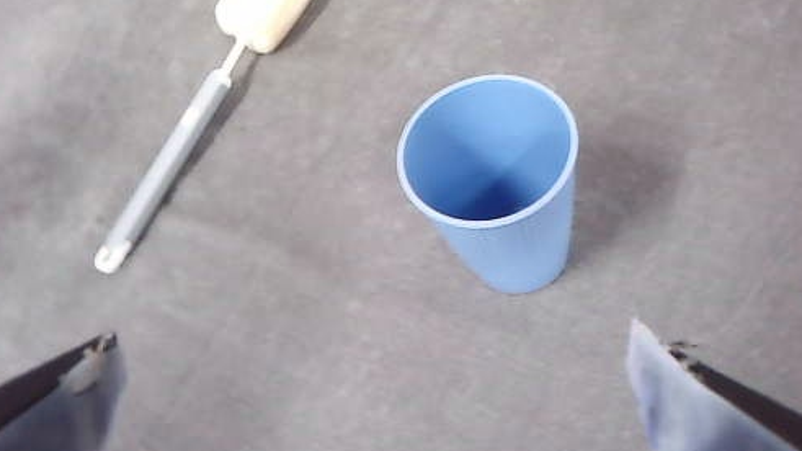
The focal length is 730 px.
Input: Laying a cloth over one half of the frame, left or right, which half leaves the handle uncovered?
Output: right
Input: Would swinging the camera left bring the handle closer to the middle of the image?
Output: yes
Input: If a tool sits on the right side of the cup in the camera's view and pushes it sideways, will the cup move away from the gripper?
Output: no
